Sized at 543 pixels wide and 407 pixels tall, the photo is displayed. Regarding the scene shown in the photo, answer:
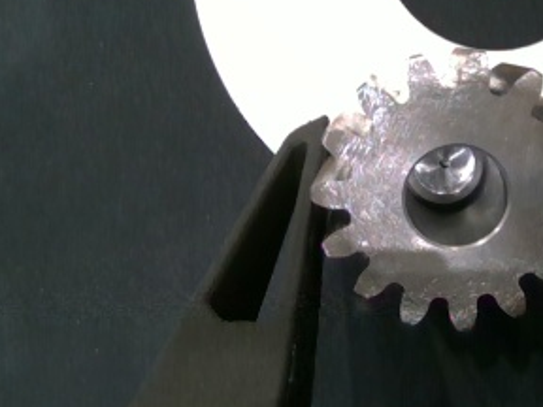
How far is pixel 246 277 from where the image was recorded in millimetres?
90

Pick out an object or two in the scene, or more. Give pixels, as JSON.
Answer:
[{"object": "carrier pin", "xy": [442, 174]}]

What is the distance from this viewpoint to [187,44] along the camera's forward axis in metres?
0.146

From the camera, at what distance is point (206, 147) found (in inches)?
5.74

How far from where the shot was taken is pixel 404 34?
0.130 m

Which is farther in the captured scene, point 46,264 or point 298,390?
point 46,264

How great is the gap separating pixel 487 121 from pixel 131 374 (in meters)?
0.103

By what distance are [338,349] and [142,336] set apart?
0.147 ft

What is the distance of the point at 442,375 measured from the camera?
0.137 metres

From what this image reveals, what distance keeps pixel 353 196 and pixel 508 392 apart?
7.4cm

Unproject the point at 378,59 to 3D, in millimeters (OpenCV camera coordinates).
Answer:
(24, -32, 131)

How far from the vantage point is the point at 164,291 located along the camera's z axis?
0.148 meters

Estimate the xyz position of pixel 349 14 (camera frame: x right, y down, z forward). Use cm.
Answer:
(1.7, -4.2, 13.2)

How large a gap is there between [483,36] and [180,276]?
89 millimetres

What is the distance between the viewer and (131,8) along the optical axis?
149mm

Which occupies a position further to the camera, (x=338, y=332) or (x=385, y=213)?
(x=338, y=332)

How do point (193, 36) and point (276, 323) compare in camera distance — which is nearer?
point (276, 323)

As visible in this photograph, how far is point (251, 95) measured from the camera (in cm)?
13.8
